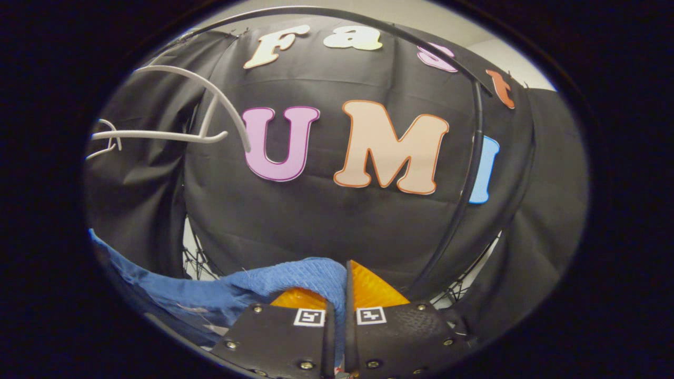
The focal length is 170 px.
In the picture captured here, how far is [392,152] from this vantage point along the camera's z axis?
480 mm

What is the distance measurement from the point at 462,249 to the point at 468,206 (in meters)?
0.26

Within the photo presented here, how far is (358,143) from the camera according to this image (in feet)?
1.56

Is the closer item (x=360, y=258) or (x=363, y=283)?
(x=363, y=283)

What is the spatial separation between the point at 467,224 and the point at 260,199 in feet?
2.81

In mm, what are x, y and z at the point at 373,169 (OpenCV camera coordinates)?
(109, -86, 506)

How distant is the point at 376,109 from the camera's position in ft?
1.41

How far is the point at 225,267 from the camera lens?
0.68 metres

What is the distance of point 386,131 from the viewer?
0.46 m

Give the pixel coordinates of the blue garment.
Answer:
[253,287]

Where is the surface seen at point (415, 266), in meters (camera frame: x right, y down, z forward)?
(0.343, 0.366, 0.624)

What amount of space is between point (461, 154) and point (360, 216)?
1.463 ft

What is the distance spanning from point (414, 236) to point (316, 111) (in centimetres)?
60.2

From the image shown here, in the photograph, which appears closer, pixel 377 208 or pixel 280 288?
pixel 280 288

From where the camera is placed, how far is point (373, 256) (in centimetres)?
60.4

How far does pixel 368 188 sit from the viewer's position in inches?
21.01

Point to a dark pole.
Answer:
(471, 173)

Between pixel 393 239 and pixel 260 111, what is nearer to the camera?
pixel 260 111

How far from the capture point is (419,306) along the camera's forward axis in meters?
0.06
